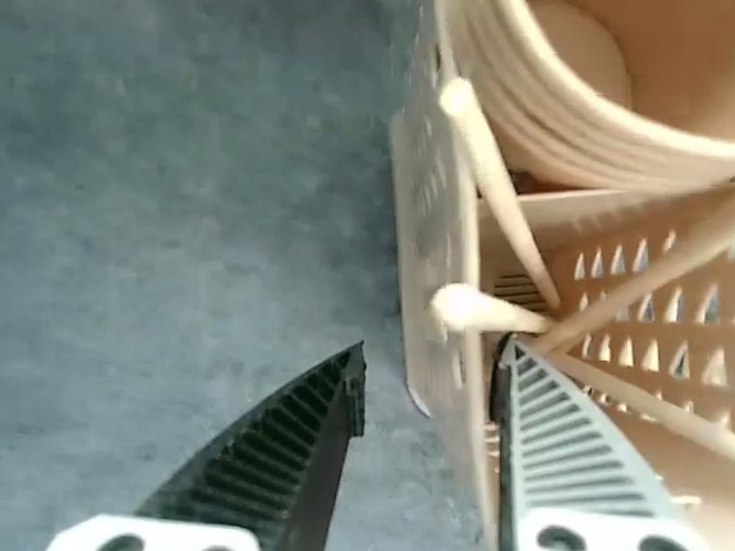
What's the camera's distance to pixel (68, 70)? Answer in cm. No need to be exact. Approximately 26 centimetres
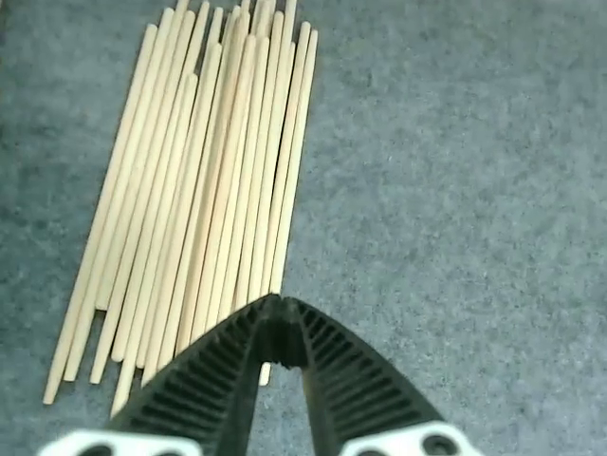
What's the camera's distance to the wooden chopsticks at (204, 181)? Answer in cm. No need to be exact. Approximately 22 centimetres
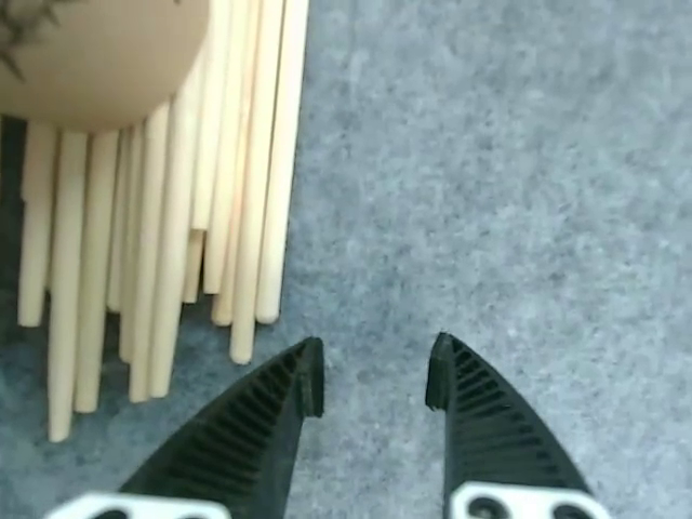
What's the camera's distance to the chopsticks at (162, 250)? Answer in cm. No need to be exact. Approximately 11 centimetres
